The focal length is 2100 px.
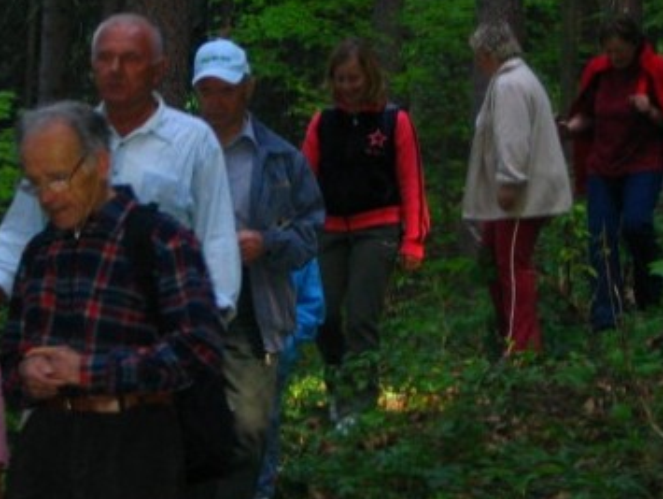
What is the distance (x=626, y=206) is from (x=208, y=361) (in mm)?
6761

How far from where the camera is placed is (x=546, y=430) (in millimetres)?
9572

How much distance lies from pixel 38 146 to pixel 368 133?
479 centimetres

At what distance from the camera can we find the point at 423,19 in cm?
2166

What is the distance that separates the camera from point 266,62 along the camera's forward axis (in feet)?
78.9

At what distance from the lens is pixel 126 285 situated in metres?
5.24

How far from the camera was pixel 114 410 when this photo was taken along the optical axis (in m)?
5.20

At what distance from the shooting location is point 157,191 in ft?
20.2

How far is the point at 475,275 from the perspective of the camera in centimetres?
1127

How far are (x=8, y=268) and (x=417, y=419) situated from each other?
454 centimetres

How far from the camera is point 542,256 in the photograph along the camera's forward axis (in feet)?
44.0

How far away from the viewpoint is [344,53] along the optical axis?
32.6 ft

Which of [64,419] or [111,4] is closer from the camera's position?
[64,419]

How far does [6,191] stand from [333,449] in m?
4.50

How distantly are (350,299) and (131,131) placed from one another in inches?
154

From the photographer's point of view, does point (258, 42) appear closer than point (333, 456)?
No

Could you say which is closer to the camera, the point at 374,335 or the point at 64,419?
the point at 64,419

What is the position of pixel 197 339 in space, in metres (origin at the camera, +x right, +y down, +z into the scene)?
(-0.33, 0.22, 5.18)

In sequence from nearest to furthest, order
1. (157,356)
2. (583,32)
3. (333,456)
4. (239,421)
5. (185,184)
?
1. (157,356)
2. (185,184)
3. (239,421)
4. (333,456)
5. (583,32)

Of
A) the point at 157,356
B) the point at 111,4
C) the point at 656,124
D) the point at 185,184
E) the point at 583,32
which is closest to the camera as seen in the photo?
the point at 157,356

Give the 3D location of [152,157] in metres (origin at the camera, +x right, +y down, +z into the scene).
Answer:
(-0.53, -0.27, 6.23)

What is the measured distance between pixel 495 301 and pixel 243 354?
3.96 meters

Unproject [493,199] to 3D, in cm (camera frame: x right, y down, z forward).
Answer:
(85, -26, 1106)
